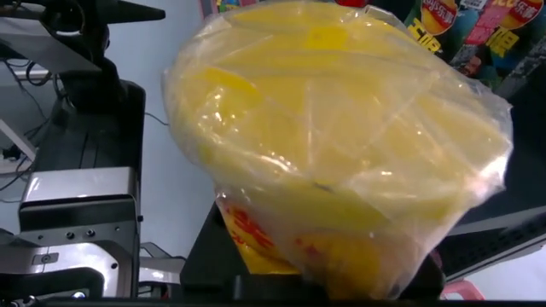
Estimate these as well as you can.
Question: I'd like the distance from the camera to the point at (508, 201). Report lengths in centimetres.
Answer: about 33.1 cm

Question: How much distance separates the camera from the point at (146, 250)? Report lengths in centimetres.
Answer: about 88.7 cm

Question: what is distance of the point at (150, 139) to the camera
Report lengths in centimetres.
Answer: about 138.1 cm

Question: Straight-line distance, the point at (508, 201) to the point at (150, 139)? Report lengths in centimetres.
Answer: about 137.5 cm

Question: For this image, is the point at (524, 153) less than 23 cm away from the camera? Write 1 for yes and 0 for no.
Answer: 0

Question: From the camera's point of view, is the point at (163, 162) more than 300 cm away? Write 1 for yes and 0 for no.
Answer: 0

